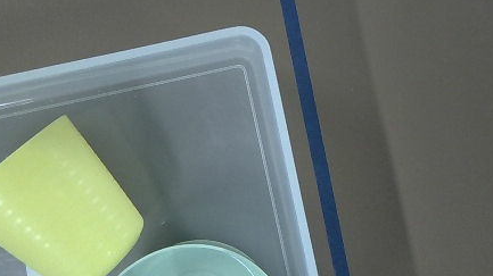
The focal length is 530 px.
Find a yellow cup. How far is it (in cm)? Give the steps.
Location: (51, 205)
Opposite edges: (5, 158), (103, 275)
Span in the image = √((103 - 5)² + (275 - 158)²) = 153 px
True span ≈ 8.7 cm
Distance = focal length · true span / span in the image = 530 · 8.7 / 153 = 30.1 cm
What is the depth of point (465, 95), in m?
0.371
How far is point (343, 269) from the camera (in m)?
0.360
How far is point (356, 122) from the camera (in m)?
0.364
